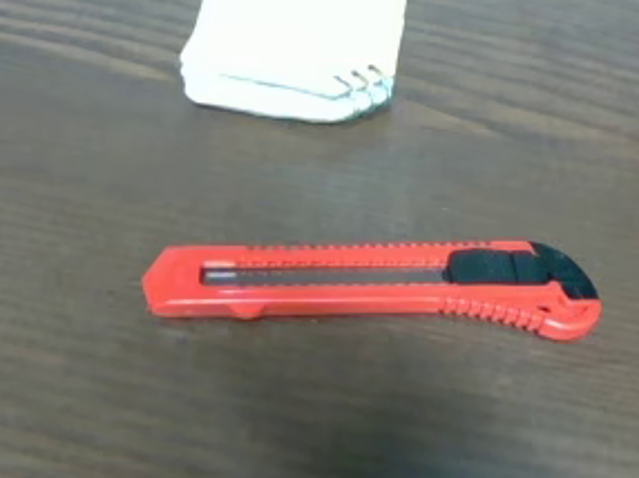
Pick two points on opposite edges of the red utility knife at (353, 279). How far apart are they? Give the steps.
Actual span: about 14.3 cm
Edge pixels: (153, 268), (595, 293)
Apparent span = sqrt((595 - 153)^2 + (293 - 268)^2) = 443 px
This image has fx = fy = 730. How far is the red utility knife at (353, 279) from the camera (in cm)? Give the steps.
Distance from the camera = focal length * actual span / apparent span = 730 * 14.3 / 443 = 23.6 cm
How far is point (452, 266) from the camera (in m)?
0.241
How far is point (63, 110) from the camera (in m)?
0.271
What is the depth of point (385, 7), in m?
0.302
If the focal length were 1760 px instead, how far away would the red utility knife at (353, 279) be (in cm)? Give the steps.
Distance from the camera = focal length * actual span / apparent span = 1760 * 14.3 / 443 = 56.8 cm
